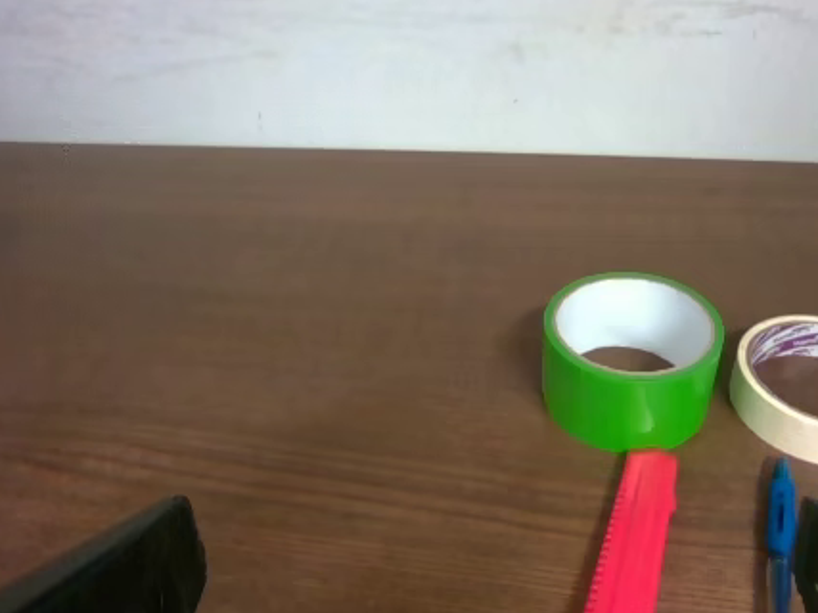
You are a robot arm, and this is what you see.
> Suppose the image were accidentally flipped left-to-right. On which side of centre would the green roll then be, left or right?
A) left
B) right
A
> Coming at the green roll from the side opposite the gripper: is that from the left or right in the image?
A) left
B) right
B
